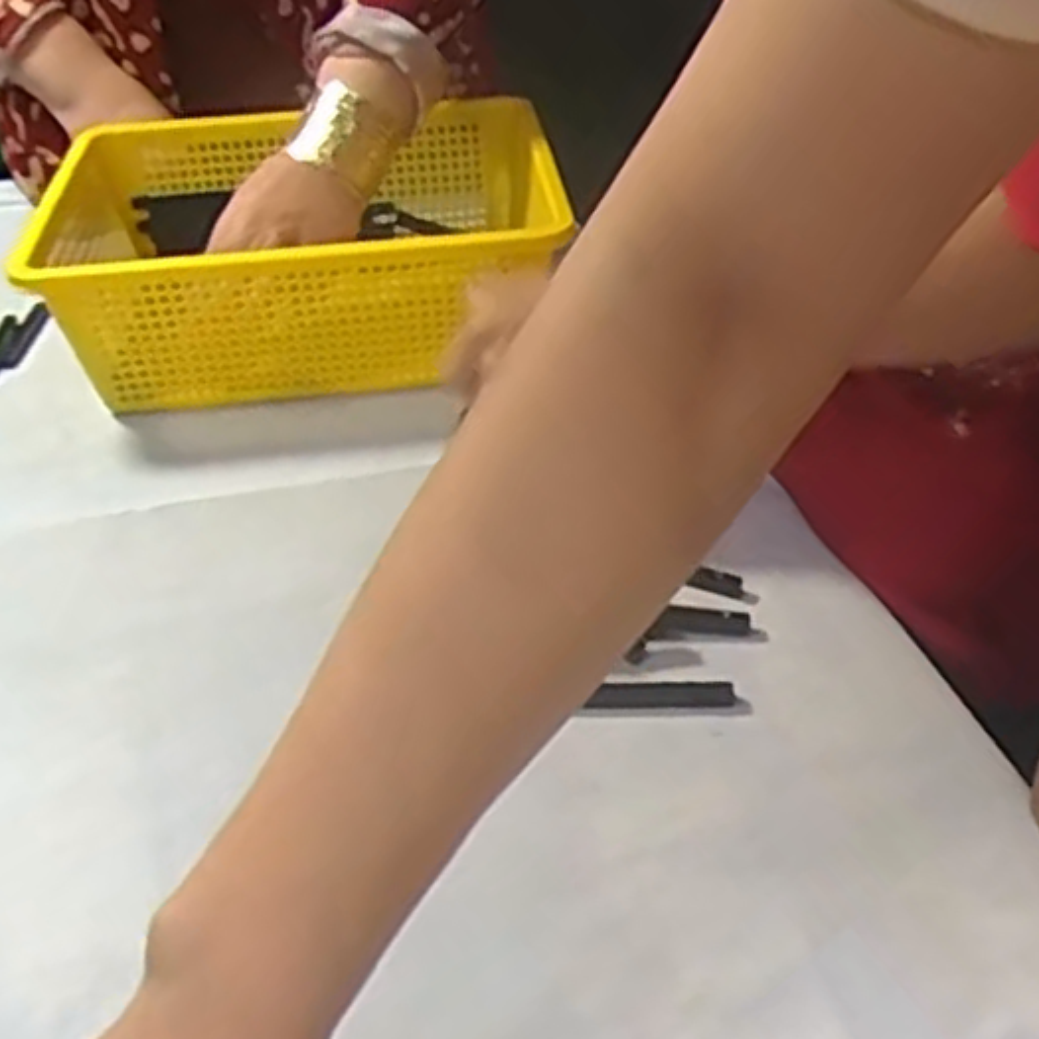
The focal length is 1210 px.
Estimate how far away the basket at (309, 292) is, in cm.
75.2
